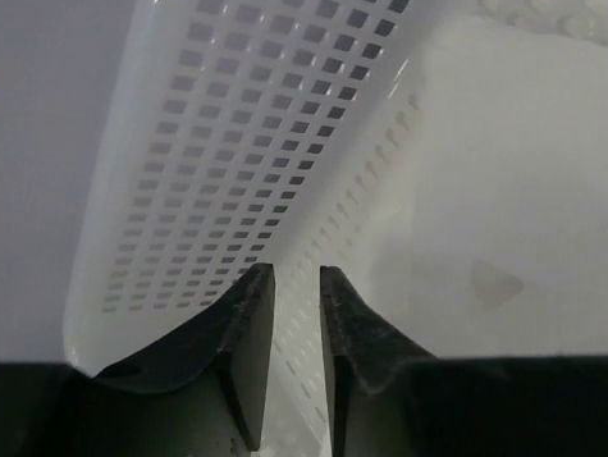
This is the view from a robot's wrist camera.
<question>Estimate the true distance between point column 223, row 99 and the point at column 567, row 187. Measure in centimeters.</question>
<answer>12.9 centimeters</answer>
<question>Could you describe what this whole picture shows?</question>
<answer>A pale, perforated container, seen from above at a tilt, fills much of the view, with rows of small openings along its sides. Dark gripper fingers reach in from the bottom edge. The lighting is dim and the picture is a little blurry.</answer>
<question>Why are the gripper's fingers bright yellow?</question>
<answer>They aren't yellow; the gripper's fingers are black or very dark.</answer>
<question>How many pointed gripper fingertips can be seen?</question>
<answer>Two pointed fingertips can be seen.</answer>
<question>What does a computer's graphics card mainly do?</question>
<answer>It mainly handles the work of producing images for the screen.</answer>
<question>Compare point column 315, row 188 with point column 351, row 59: which one is closer to the camera?</question>
<answer>point column 351, row 59</answer>
<question>Which of the point at column 567, row 187 and point column 426, row 30 is at the greater distance from the camera?</question>
<answer>point column 426, row 30</answer>
